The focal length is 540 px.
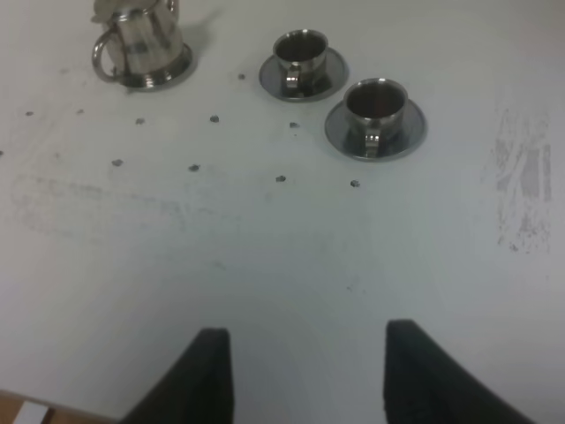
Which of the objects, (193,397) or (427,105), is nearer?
(193,397)

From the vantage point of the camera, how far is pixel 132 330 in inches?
16.22

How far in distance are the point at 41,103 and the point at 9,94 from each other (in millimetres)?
55

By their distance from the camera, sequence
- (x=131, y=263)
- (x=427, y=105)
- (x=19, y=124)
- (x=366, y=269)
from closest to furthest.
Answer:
(x=366, y=269) < (x=131, y=263) < (x=427, y=105) < (x=19, y=124)

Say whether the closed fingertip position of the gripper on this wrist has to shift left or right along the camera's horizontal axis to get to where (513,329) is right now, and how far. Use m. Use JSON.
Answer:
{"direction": "right", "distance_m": 0.153}

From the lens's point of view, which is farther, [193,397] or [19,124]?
[19,124]

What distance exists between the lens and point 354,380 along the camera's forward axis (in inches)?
14.23

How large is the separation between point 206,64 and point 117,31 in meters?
0.109

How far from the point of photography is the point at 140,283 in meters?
0.440

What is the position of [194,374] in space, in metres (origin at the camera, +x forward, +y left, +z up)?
(0.094, 0.016, -0.028)

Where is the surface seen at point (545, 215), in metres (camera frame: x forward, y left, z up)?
(0.427, -0.205, -0.002)

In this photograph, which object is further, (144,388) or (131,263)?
(131,263)

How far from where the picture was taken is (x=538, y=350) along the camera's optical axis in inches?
14.08

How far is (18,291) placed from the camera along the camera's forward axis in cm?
45.2

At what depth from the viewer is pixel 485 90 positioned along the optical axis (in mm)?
534

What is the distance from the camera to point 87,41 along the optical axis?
70.0cm

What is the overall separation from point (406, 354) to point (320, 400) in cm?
27.4

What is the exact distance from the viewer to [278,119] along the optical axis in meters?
0.549

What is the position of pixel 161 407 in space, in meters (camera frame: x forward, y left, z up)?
(0.085, 0.019, -0.030)

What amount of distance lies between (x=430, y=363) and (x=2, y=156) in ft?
1.904

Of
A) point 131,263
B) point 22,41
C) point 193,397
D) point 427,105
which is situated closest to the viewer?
point 193,397

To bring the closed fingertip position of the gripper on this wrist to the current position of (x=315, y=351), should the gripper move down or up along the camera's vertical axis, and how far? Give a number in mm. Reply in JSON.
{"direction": "down", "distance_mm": 67}

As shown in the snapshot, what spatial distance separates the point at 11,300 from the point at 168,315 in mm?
139

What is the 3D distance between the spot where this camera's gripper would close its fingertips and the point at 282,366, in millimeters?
266

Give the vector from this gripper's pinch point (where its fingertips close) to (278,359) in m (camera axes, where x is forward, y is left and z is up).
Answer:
(0.258, 0.007, -0.073)

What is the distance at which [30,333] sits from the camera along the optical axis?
42.3 centimetres

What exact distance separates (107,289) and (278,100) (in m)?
0.263
